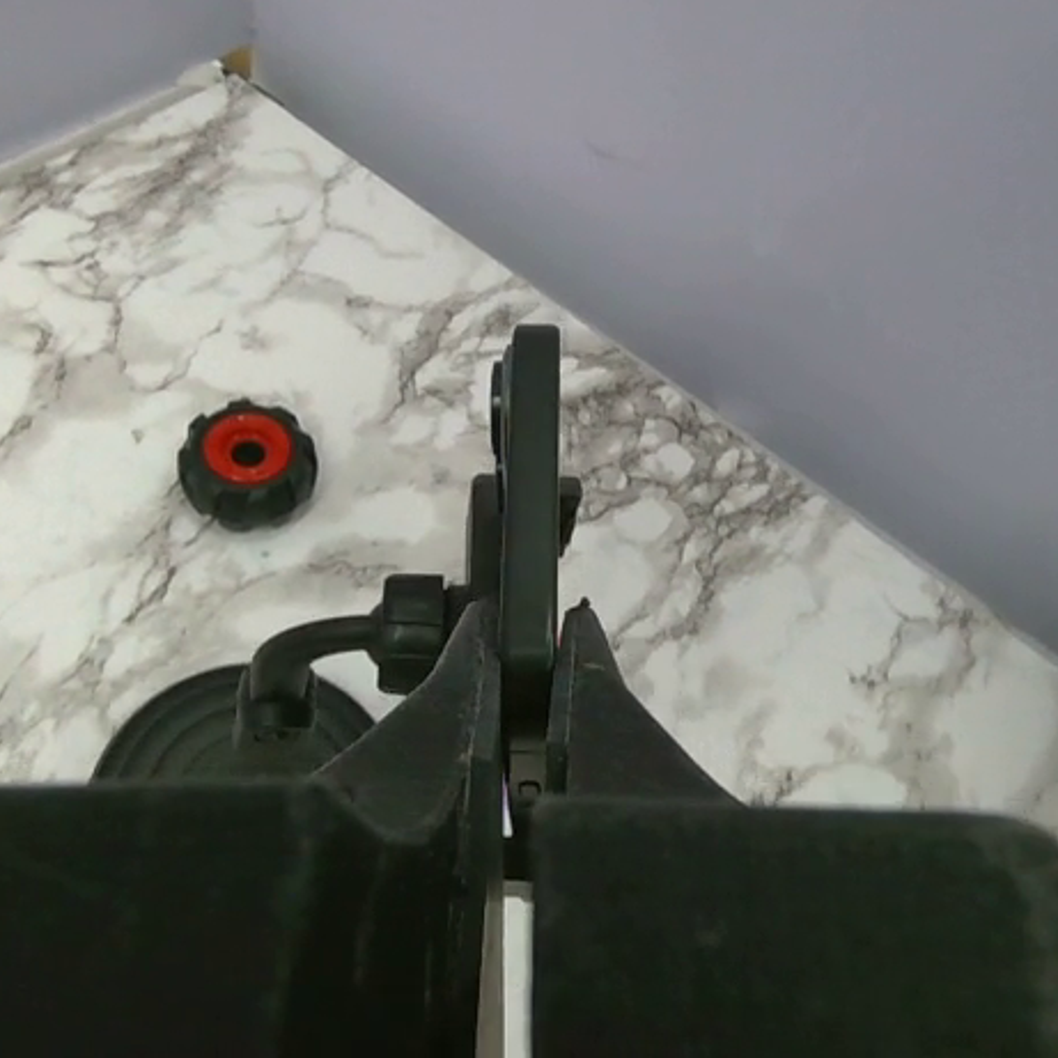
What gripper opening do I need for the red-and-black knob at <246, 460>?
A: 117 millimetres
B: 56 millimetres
B: 56 millimetres
